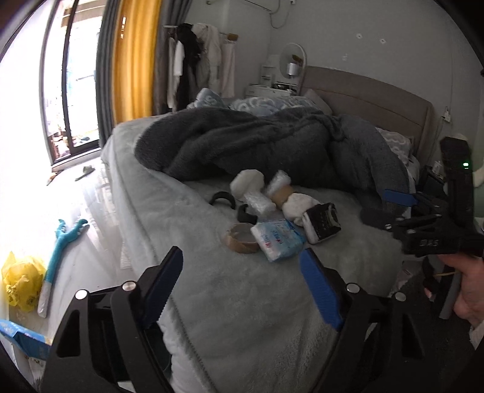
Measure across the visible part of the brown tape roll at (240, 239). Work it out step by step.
True size ≈ 4.5 cm
Opposite edges: (236, 224), (245, 254)
Size in pixels = √((245 − 236)² + (254 − 224)²) = 31 px
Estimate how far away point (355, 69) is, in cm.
138.6
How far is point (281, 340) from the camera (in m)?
0.155
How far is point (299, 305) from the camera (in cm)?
18.7
